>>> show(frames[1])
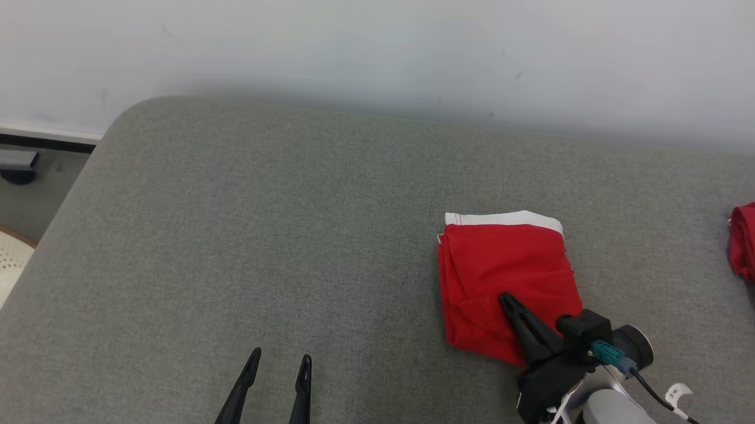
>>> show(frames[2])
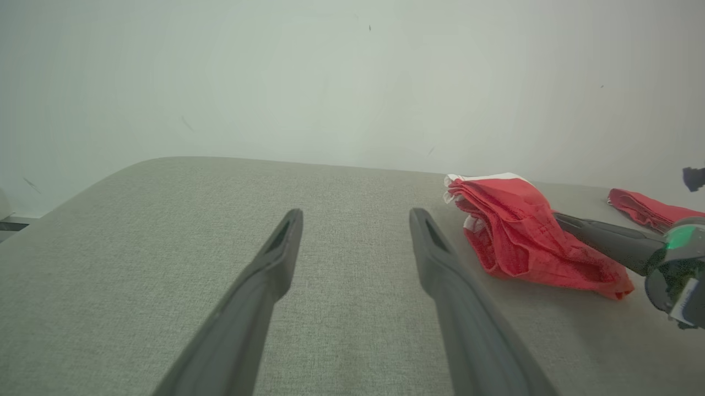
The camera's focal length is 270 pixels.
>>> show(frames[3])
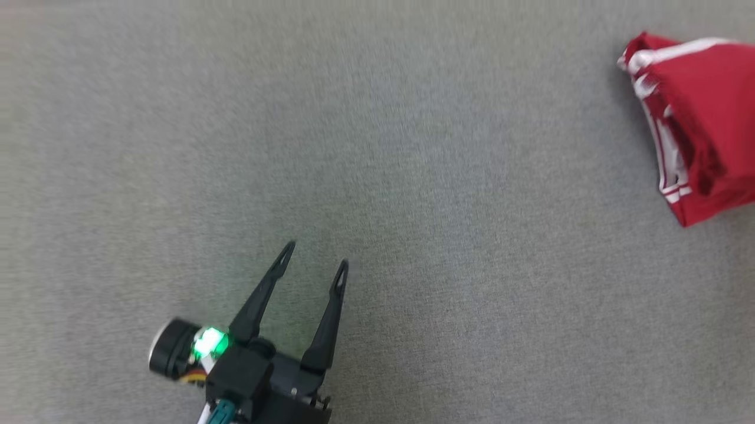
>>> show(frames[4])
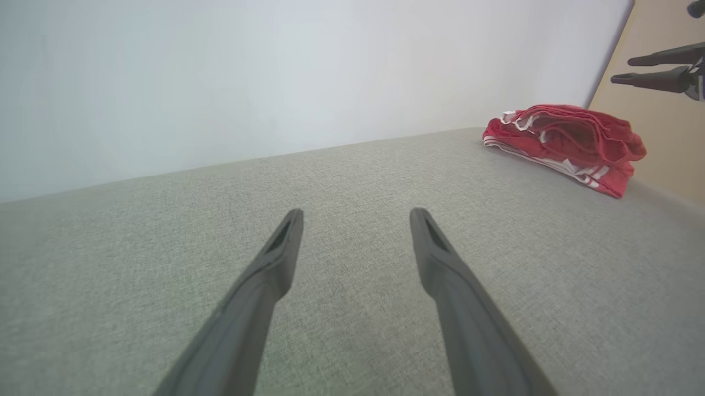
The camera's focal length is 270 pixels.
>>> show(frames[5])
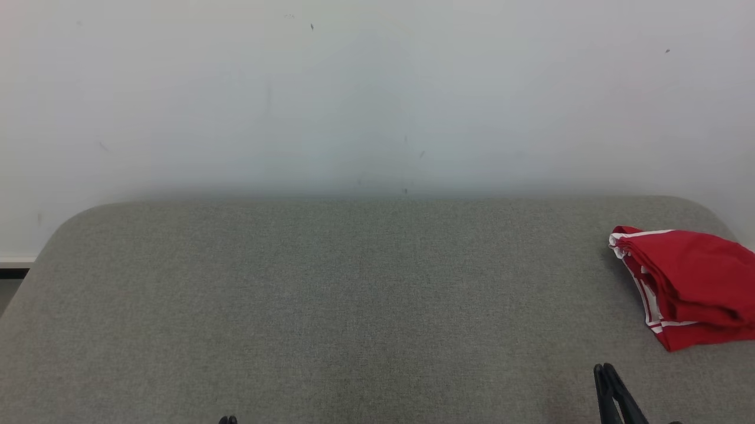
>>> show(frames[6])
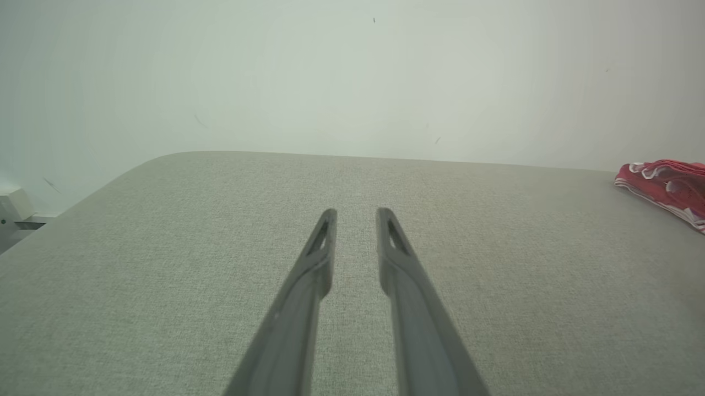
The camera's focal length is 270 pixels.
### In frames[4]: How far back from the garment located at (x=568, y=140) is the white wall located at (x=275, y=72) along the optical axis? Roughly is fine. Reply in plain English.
About 4 in further away.

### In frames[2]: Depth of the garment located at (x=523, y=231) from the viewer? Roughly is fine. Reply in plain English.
Approximately 9 in.

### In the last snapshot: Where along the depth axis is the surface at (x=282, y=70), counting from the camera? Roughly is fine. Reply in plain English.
Somewhere near 23 in.

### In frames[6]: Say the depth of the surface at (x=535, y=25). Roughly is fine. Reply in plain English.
About 22 in from the camera.

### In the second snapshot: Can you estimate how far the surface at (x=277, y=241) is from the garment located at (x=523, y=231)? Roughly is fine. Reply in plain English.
Around 9 in, point to point.

